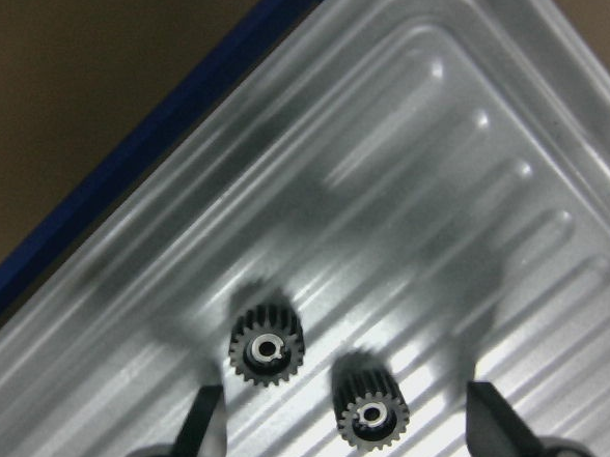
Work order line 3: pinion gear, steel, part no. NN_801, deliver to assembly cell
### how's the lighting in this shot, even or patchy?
Patchy, with shadows and glare

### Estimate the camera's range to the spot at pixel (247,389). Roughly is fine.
149 mm

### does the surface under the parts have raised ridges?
Yes, it's ridged

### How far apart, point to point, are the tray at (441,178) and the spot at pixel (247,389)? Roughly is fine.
86 mm

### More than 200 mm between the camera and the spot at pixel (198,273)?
no

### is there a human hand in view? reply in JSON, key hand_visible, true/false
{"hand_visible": false}

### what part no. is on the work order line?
The part number is NN_801.

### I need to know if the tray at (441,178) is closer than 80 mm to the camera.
no

